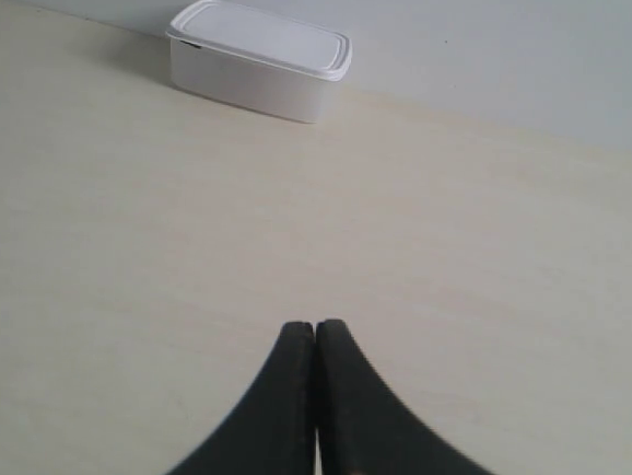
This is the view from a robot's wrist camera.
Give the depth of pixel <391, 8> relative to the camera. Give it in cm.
59.0
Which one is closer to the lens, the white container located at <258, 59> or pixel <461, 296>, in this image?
pixel <461, 296>
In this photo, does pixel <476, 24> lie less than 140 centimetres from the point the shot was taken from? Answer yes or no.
Yes
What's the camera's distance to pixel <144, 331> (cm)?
32.8
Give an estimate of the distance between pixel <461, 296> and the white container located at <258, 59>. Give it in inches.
11.7
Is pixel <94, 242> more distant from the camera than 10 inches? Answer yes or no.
Yes
